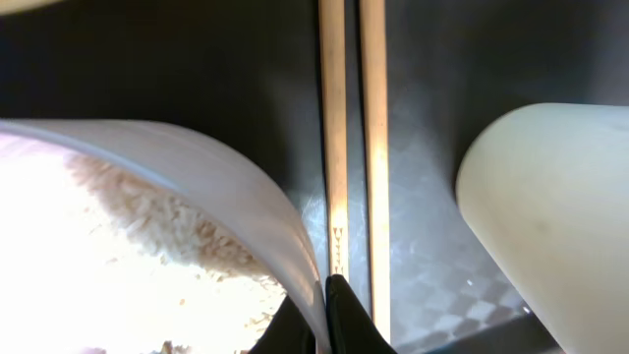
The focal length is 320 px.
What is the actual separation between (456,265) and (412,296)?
25mm

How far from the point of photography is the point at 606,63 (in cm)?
11.7

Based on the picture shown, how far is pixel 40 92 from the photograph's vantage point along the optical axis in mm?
96

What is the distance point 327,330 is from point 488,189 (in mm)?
72

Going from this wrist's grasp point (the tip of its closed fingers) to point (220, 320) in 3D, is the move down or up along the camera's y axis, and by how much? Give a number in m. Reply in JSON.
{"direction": "down", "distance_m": 0.023}

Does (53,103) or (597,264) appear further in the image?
(53,103)

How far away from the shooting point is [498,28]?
10.6 cm

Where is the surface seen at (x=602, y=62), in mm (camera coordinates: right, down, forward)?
(105, -43, 117)

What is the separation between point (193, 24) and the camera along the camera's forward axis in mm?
94

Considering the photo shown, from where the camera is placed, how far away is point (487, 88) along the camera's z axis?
0.114m

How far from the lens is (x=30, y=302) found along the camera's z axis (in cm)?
11.1

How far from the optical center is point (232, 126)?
10.7cm

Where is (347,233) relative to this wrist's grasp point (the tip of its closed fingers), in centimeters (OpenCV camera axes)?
(1.3, -1.1, 3.3)

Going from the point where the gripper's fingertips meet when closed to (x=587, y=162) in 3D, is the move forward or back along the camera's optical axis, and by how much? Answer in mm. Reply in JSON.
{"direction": "back", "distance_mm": 18}

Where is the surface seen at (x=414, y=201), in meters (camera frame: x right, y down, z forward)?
(0.039, 0.009, 0.128)

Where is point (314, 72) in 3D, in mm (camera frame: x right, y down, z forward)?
(-1, -34, 104)

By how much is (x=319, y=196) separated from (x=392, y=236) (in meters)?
0.037

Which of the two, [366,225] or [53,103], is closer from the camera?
[53,103]

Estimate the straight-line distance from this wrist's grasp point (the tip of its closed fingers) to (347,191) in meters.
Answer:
0.041

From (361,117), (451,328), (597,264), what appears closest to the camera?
(597,264)

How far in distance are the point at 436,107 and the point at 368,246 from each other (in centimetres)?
6.1

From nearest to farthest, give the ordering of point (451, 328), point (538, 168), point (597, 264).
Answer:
1. point (597, 264)
2. point (538, 168)
3. point (451, 328)

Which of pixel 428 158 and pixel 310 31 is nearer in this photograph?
pixel 310 31

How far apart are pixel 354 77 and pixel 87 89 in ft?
0.274

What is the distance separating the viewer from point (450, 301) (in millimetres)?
154

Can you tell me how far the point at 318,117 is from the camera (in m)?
0.110

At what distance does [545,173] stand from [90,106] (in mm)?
135
